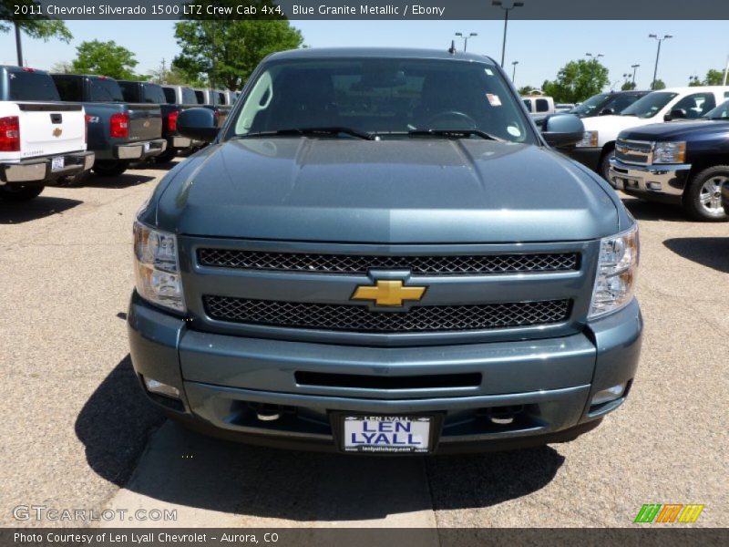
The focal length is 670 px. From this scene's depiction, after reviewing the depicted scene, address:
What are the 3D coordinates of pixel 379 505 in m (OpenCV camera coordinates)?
(0.06, 0.94, 2.70)

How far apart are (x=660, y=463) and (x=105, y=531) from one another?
238 centimetres

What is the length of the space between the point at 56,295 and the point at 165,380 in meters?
3.40

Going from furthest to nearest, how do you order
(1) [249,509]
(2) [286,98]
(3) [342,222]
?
(2) [286,98], (1) [249,509], (3) [342,222]

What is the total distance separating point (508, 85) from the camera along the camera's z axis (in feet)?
13.0

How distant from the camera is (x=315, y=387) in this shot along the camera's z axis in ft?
7.45

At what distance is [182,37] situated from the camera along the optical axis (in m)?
50.3

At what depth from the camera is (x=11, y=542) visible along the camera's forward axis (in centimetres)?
241

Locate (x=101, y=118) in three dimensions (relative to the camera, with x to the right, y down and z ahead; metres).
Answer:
(-4.51, -2.67, 11.45)

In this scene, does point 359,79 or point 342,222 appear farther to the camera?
point 359,79

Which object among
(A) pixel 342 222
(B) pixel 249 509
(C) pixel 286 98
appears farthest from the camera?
(C) pixel 286 98

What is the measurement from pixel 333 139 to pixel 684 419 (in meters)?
2.30

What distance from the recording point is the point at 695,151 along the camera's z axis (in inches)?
356

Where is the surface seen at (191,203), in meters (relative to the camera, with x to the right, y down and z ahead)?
(-0.62, -0.25, 2.38)

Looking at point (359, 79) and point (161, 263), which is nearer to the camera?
point (161, 263)

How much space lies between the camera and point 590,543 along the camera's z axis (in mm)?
2486

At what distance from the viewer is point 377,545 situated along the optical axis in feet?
8.03

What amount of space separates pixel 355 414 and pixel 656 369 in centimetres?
257

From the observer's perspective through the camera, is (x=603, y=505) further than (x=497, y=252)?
Yes

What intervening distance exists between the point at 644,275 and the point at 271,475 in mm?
4737

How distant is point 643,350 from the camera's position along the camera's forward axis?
4.41 meters

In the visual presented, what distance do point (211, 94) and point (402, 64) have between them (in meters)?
19.4

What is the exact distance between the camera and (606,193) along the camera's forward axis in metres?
2.62
